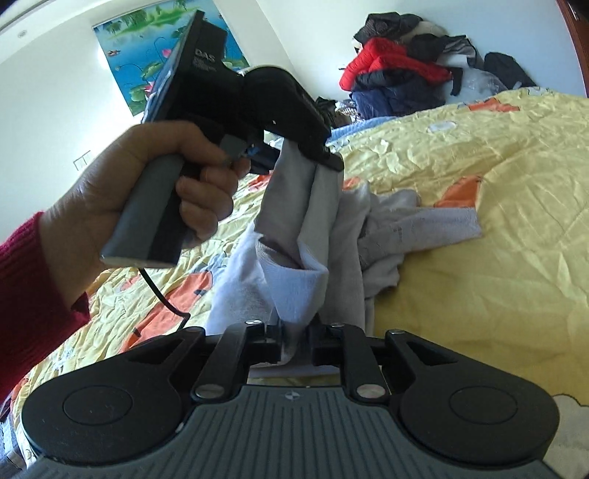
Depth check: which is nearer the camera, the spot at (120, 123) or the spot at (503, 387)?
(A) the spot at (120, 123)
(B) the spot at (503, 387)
(B) the spot at (503, 387)
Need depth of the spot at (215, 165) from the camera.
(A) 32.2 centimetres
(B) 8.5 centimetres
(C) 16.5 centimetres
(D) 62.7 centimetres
(C) 16.5 centimetres
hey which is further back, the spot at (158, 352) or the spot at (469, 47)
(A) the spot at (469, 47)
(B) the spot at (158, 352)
(A) the spot at (469, 47)
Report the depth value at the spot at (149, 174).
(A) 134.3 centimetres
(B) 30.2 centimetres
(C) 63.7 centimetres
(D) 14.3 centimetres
(D) 14.3 centimetres
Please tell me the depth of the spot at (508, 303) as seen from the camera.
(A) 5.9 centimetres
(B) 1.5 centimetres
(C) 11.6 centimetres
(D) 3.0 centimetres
(C) 11.6 centimetres
